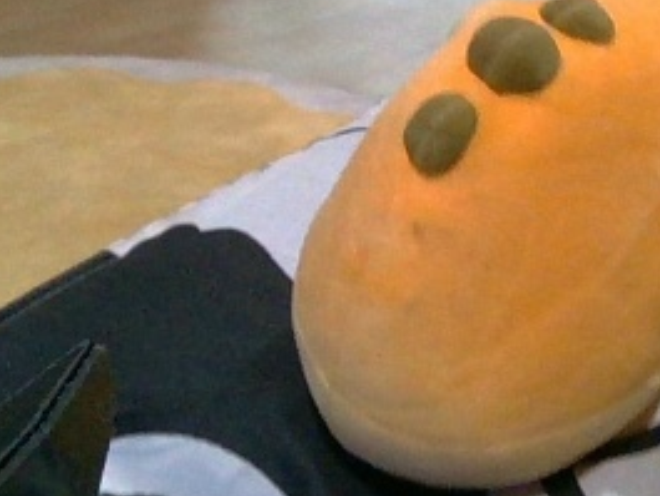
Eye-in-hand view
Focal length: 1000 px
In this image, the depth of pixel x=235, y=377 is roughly 318 mm.
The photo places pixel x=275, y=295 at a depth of 344 mm.
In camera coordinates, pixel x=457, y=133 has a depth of 229 mm.
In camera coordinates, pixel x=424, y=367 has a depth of 237 mm.
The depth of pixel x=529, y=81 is 232 mm.
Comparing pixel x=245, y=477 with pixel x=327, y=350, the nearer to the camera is pixel x=327, y=350.
